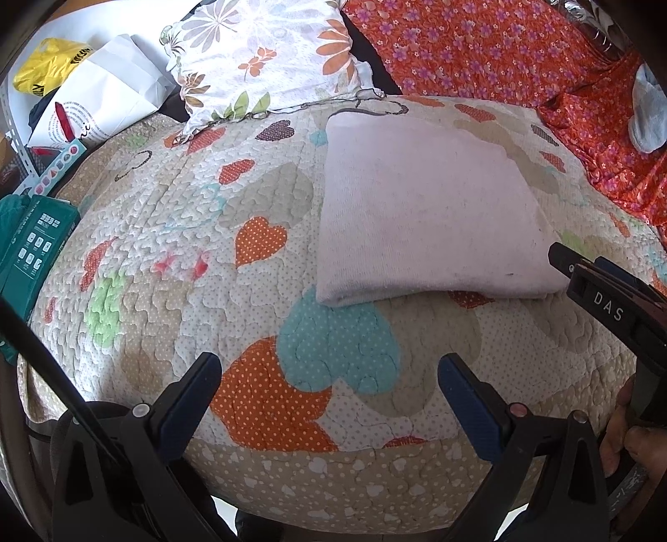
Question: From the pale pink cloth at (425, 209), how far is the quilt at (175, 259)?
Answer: 24.9 centimetres.

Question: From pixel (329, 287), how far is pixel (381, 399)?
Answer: 8.0 centimetres.

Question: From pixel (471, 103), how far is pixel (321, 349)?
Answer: 59.6 centimetres.

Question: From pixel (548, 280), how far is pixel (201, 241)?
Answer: 33.6 centimetres.

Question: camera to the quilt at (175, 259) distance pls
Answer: 23.8 centimetres.

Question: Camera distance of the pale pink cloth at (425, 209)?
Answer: 19.2 centimetres.

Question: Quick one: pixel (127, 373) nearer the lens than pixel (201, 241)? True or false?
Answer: True.

